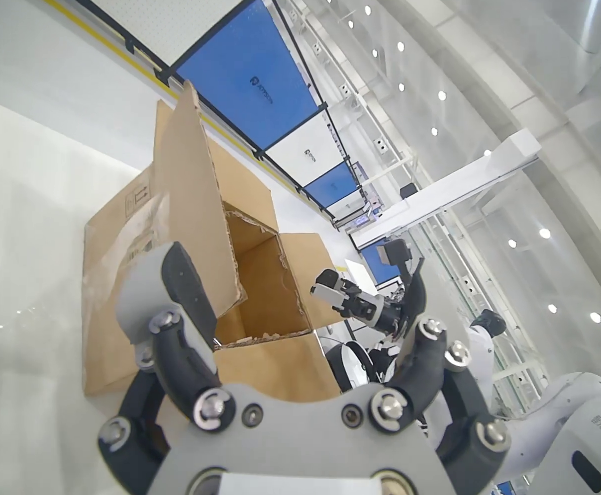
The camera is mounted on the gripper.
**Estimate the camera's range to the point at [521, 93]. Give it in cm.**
The point at [521, 93] sits about 406.1cm away.

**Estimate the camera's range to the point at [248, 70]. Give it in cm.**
The point at [248, 70] sits about 230.4cm away.

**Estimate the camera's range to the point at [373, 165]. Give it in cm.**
The point at [373, 165] sits about 667.0cm away.

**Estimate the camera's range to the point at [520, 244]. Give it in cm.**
The point at [520, 244] sits about 611.6cm away.

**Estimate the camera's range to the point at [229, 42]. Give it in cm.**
The point at [229, 42] sits about 200.6cm away.

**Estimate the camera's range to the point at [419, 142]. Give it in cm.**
The point at [419, 142] sits about 667.6cm away.

